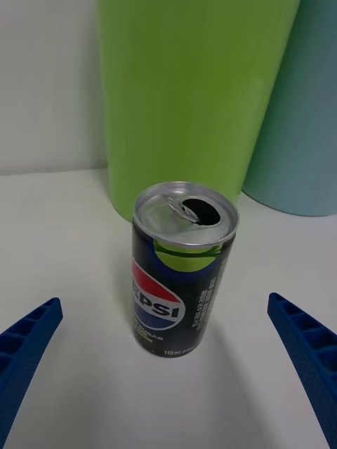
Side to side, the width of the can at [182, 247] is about 46mm.
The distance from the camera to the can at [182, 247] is 118mm.
